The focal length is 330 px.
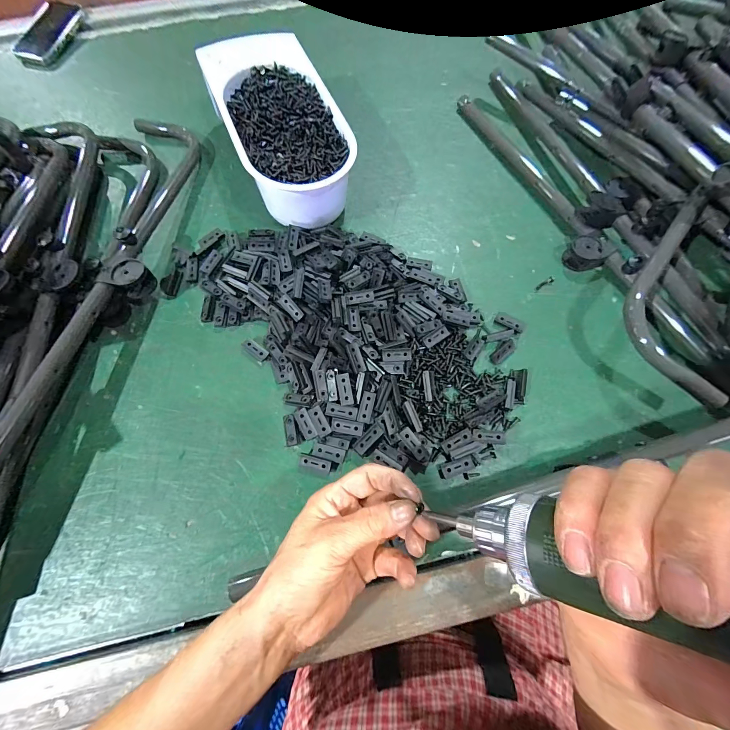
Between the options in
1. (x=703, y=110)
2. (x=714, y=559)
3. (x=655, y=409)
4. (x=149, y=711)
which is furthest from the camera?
(x=703, y=110)

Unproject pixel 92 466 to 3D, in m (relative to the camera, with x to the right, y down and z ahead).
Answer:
(-0.299, 0.112, 0.357)

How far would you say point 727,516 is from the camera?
0.094 meters

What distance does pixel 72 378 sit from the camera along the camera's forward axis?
0.393 m

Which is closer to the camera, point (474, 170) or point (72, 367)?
point (72, 367)

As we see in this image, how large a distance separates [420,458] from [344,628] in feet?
0.541

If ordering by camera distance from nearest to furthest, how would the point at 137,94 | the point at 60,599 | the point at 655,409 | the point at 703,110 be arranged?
the point at 60,599 → the point at 655,409 → the point at 703,110 → the point at 137,94

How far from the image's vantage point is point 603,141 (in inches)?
19.36

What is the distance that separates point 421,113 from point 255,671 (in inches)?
28.78

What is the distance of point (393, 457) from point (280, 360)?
0.169 metres

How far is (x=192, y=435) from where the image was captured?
36.7 cm

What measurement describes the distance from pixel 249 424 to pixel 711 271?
2.099 feet

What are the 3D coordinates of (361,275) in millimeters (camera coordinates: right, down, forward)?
(-5, -112, 404)

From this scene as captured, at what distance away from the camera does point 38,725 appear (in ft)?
0.907

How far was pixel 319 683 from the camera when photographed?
0.384 m

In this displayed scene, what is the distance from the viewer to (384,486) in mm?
235

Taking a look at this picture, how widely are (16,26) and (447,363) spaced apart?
1.037 metres

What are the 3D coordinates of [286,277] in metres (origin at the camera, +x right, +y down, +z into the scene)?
(-0.099, -0.110, 0.409)

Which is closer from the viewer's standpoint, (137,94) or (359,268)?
(359,268)

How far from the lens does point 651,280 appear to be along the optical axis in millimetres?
346

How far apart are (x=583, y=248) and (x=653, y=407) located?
21.3 cm

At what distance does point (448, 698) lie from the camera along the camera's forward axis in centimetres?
28.9

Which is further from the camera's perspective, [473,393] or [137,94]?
[137,94]
